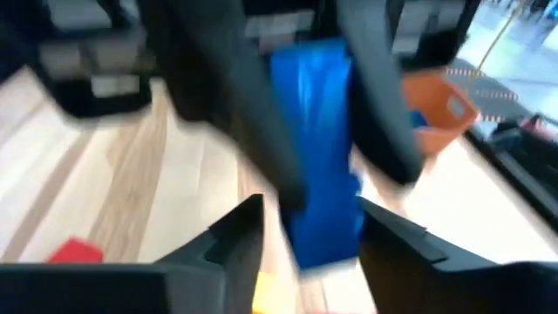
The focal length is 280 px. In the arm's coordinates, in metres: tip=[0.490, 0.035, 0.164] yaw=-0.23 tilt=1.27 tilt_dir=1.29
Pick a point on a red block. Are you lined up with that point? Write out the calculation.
Red block: at (78, 252)
Spot straight below the gripper: (310, 207)
Offset right in the picture: about -0.152 m
Offset up in the picture: about 0.052 m (as if seen from straight overhead; perspective puts the point's pixel below the landing spot)
Picture right, in the arm's axes = (cos(yaw), sin(yaw)) = (cos(-0.23), sin(-0.23)) = (0.974, -0.228)
Picture up, in the arm's axes = (-sin(yaw), cos(yaw)) = (0.228, 0.974)
Move = offset right * picture right + offset up * picture up = -0.152 * (0.974, -0.228) + 0.052 * (0.228, 0.974) = (-0.136, 0.085) m
New position = tip + move = (0.490, 0.035) + (-0.136, 0.085) = (0.354, 0.120) m
Distance to move = sqrt((-0.136)^2 + 0.085^2) = 0.160 m
Lined up (within 0.02 m)? 0.160 >= 0.02, so no
